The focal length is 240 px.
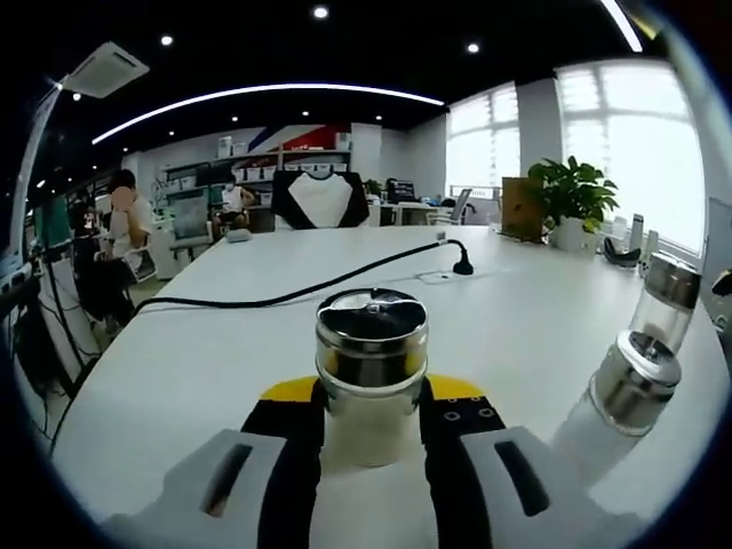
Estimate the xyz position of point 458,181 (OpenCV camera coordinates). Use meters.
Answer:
(1.448, -1.550, 3.742)

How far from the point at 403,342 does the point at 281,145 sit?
5087 mm

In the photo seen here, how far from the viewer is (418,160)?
4815mm

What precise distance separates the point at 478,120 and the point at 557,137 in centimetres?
154.8

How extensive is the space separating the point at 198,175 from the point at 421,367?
398.4cm

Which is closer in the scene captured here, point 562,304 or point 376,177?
point 562,304

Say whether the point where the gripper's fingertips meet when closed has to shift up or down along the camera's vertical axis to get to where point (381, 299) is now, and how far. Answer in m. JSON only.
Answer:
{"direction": "up", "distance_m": 0.039}

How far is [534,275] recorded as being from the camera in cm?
40.9

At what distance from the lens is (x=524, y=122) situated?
6.915 feet

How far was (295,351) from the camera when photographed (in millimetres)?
195

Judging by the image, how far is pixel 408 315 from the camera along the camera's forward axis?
8.7 cm

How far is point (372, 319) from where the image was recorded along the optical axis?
8.4 cm

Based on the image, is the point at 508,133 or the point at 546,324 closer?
the point at 546,324

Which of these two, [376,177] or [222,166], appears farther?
[376,177]

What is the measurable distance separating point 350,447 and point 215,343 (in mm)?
173

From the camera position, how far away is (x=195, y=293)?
29.2 centimetres

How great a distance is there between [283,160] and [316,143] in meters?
0.816

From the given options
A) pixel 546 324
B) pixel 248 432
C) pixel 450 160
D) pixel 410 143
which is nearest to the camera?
pixel 248 432

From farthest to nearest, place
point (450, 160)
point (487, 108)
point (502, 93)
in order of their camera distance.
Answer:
1. point (450, 160)
2. point (487, 108)
3. point (502, 93)

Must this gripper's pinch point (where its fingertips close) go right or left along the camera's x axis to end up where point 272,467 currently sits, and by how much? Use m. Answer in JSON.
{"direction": "left", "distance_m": 0.025}

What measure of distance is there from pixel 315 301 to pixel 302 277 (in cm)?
9.5

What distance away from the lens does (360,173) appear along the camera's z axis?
4752 millimetres

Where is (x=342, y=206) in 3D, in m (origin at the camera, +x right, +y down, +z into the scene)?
(-0.146, -0.306, 1.093)

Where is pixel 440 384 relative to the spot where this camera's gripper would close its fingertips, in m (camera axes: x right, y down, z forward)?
(0.031, -0.003, -0.034)

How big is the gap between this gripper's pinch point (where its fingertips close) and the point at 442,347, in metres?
0.106

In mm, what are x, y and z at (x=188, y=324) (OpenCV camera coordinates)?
(-215, 61, 212)

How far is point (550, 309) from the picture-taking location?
265 mm
